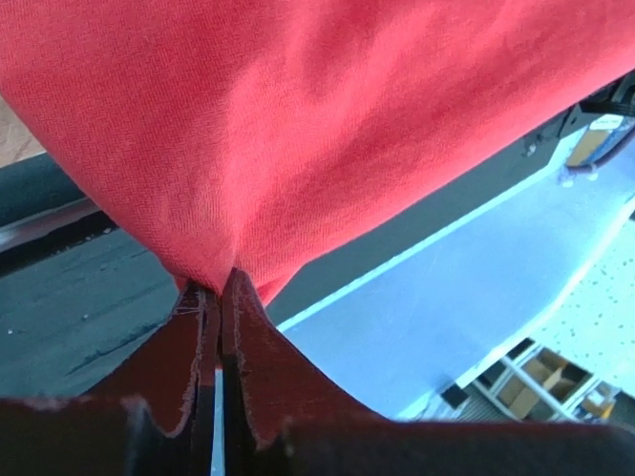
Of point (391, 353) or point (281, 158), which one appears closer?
point (281, 158)

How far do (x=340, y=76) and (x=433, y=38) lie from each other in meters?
0.033

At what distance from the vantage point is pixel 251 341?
9.7 centimetres

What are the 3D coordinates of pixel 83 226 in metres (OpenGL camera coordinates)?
(-0.077, 0.004, -0.196)

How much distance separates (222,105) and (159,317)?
137mm

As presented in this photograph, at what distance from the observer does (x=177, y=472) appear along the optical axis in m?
0.049

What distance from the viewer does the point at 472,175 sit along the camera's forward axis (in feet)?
1.283

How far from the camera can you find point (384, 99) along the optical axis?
0.167 m

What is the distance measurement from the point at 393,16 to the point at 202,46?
5.4cm

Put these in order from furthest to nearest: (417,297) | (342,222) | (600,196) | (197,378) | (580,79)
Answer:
(600,196) → (417,297) → (580,79) → (342,222) → (197,378)

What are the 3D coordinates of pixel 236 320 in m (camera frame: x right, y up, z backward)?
(-0.014, -0.014, -0.106)

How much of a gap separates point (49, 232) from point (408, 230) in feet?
0.786

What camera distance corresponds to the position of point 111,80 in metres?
0.131

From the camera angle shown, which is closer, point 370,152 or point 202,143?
point 202,143

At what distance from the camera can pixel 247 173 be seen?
0.468ft

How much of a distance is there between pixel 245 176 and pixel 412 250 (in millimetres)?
280

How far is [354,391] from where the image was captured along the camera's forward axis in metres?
0.537

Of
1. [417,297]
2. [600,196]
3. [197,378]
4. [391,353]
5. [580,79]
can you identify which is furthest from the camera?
[600,196]

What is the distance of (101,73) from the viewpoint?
0.429 ft

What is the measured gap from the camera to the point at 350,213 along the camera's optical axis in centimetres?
16.2

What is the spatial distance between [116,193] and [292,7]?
6.3 centimetres

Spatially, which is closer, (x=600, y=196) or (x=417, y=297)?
(x=417, y=297)

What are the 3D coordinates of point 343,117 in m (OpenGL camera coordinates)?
(0.006, 0.031, -0.159)
